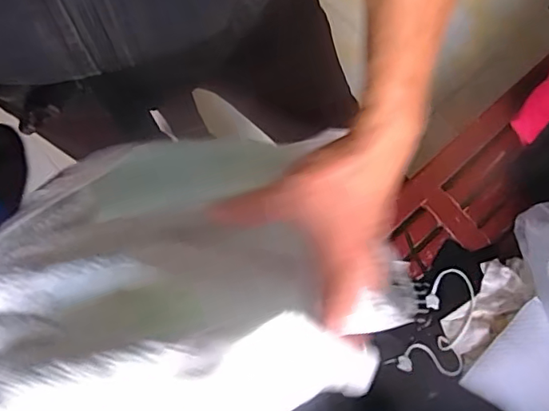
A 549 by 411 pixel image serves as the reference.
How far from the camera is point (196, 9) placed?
0.275 meters

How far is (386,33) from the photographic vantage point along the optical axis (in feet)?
1.083

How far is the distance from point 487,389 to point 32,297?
0.746 m

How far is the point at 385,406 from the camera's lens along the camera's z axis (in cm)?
78.1

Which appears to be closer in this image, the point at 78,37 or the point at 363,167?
the point at 78,37

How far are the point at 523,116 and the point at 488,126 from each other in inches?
2.44

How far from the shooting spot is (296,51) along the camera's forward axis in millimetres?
652

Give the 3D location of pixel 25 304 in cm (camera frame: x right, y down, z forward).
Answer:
(-10.1, 4.0, 23.9)

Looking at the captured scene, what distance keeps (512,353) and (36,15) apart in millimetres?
783

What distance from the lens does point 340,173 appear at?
0.330 m

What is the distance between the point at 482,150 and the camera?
0.977 meters

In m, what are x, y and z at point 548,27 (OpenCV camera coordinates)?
(0.777, -0.506, 1.447)

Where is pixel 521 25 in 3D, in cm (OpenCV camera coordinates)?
(73.0, -53.4, 151.7)

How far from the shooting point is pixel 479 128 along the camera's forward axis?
96.2 cm

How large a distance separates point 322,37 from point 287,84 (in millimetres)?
114

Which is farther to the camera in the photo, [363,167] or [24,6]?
[363,167]

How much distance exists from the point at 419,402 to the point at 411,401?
0.041 ft

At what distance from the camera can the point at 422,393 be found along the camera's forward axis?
31.96 inches

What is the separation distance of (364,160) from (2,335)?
20.4 centimetres

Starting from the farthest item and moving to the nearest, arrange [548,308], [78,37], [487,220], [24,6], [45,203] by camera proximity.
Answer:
[487,220], [548,308], [45,203], [78,37], [24,6]

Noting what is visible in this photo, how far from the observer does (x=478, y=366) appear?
2.719 feet

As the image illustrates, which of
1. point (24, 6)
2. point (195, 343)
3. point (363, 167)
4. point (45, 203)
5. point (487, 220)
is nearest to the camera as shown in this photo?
point (195, 343)
